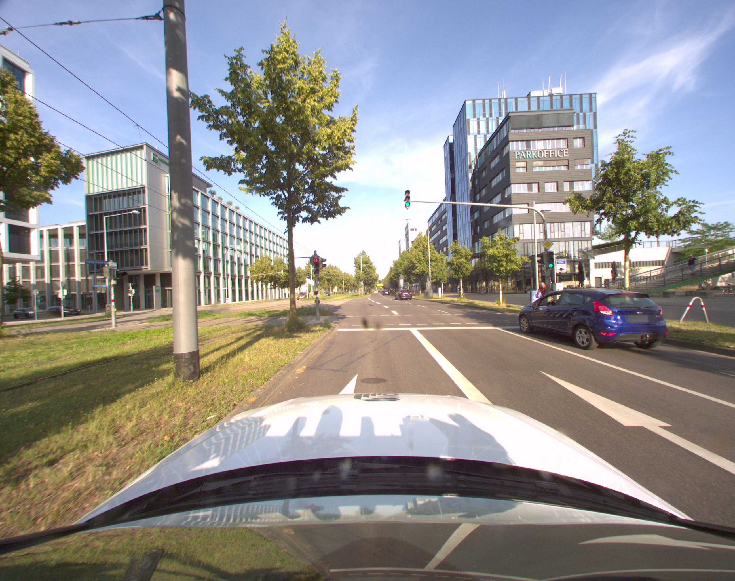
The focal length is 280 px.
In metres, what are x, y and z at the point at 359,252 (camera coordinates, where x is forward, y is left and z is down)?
(66.53, 3.18, -8.74)

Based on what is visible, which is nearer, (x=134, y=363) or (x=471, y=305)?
(x=134, y=363)

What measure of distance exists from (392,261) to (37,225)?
62070mm

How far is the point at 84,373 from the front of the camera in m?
5.36

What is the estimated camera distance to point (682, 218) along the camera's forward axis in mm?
8482

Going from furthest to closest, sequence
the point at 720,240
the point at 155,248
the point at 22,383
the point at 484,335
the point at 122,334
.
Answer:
the point at 155,248 → the point at 720,240 → the point at 122,334 → the point at 484,335 → the point at 22,383

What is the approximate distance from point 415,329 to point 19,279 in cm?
9493

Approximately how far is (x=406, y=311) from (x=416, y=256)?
26545 millimetres

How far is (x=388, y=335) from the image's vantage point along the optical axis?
357 inches

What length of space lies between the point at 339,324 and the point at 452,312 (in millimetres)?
8275

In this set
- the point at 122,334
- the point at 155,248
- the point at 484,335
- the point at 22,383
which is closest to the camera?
the point at 22,383

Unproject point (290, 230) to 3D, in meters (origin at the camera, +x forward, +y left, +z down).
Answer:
(9.92, 2.97, -2.07)

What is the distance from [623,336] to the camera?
581 cm

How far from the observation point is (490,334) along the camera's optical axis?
8.80 metres

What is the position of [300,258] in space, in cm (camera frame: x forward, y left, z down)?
(1378, 360, -153)

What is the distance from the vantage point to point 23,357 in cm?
692

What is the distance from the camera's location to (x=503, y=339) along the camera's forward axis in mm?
8056

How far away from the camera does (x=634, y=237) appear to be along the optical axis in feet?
31.3

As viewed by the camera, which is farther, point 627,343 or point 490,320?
point 490,320

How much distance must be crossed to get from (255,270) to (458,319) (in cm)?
5982

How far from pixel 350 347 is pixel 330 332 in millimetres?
2295

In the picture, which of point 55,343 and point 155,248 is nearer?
point 55,343

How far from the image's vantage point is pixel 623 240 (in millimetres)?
9886
